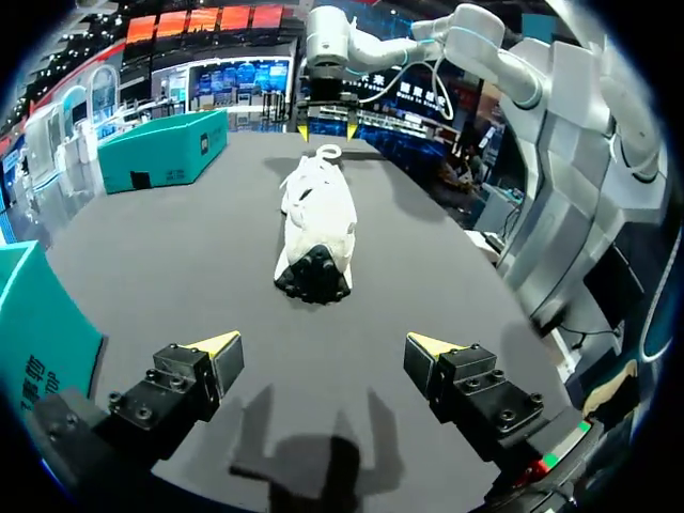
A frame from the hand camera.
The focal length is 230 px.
- How far back from the lens is the surface at (462, 131)?
- In camera coordinates, the surface at (462, 131) has a depth of 2.60 metres.
- Can you tell if the surface at (190, 203) is more than 0.2 metres away from the camera? True or false?
- True.
- Estimate the distance from the camera to the surface at (378, 84).
- In this image, the depth of the surface at (378, 84) is roughly 1.88 metres.
- Compute the depth of the surface at (264, 106) in camera coordinates.
- The camera is separated from the surface at (264, 106) by 3.77 metres.
- Is the surface at (314, 321) more than 0.1 metres from where the picture was taken? True or false?
- True.
